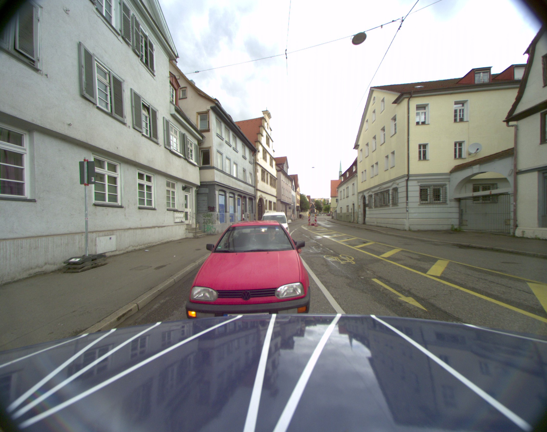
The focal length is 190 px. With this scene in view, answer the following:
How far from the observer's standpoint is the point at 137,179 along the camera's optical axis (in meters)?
8.36

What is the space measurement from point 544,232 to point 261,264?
1473 cm

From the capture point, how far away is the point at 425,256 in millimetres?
7251

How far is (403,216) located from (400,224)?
75 cm

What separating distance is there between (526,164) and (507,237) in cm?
400

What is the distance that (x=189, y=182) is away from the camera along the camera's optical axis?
1220cm

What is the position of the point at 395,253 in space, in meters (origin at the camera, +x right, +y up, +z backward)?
(4.87, -1.44, -7.76)

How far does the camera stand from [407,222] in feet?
50.8

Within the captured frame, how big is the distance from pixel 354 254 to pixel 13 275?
31.2 feet

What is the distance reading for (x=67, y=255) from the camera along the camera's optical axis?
525 centimetres

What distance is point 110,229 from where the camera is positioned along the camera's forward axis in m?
6.75

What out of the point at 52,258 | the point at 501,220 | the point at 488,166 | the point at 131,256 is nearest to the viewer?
the point at 52,258

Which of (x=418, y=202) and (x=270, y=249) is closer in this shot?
(x=270, y=249)

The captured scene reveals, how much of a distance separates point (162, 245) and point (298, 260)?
8.35 meters

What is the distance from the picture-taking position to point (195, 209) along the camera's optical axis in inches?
529

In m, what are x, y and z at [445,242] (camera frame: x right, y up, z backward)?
(9.52, -1.35, -10.69)

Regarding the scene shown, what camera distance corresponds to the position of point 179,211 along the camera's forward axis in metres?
11.4

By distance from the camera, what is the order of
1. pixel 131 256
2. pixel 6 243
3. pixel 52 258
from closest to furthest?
pixel 6 243 < pixel 52 258 < pixel 131 256

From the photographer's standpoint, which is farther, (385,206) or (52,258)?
(385,206)

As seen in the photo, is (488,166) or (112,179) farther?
(488,166)

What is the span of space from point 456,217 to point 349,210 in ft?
57.4

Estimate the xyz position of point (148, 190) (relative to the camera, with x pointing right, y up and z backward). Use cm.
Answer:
(-597, 129, -906)

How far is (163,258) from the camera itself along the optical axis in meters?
7.18
